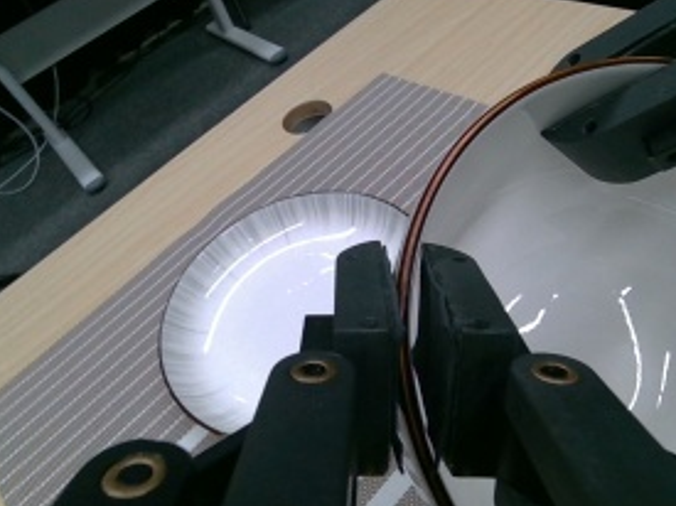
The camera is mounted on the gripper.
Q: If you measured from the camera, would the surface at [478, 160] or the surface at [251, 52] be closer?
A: the surface at [478, 160]
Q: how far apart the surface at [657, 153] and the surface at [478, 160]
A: roughly 3.3 centimetres
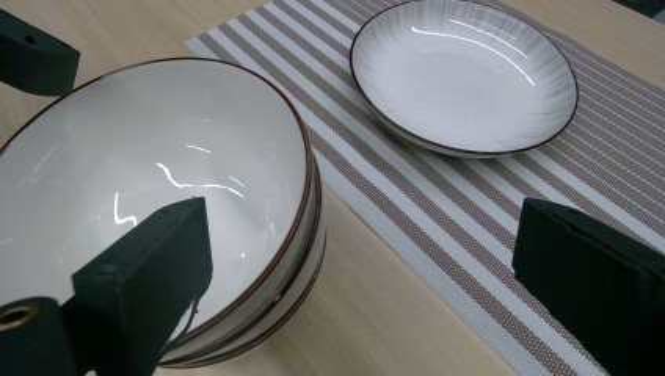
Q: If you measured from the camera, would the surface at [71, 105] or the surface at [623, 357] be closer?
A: the surface at [623, 357]
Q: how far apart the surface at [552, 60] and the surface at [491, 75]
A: roughly 4.9 centimetres
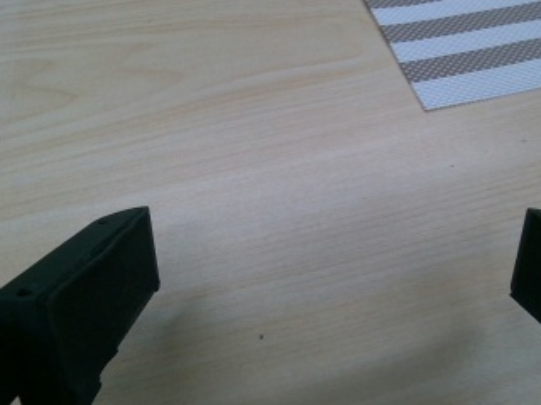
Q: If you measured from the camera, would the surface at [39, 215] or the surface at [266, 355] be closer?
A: the surface at [266, 355]
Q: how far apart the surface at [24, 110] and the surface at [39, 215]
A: roughly 4.8 centimetres
